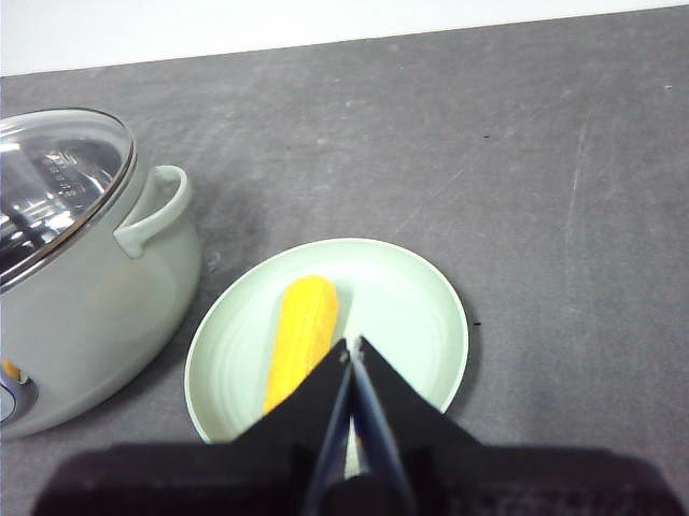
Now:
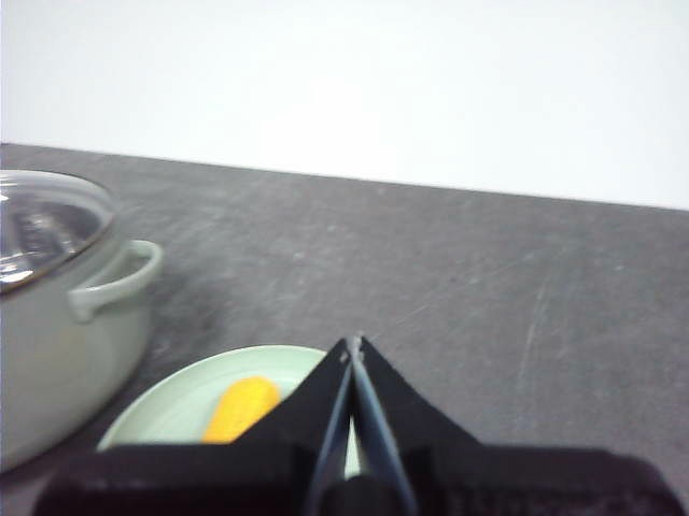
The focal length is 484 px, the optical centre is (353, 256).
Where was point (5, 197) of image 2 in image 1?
[18, 144]
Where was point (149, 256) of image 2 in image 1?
[177, 180]
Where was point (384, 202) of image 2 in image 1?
[400, 61]
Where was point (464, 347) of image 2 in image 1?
[507, 207]
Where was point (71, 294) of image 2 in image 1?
[117, 233]
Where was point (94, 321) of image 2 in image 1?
[146, 253]
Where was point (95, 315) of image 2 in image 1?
[145, 247]
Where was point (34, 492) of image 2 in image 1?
[141, 407]
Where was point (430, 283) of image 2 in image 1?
[463, 144]
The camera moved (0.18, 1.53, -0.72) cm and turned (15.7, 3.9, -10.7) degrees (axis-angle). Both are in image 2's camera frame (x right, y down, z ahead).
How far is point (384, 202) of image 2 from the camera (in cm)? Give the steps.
Match in image 1: (400, 61)
Lens distortion: small
Corrected for the turn = (400, 61) rotated by (-15.7, -3.9, 10.7) degrees = (386, 211)
Parallax in y = 211 - 202 = 9 px, too small to triangulate
Depth ~ 73.5 cm
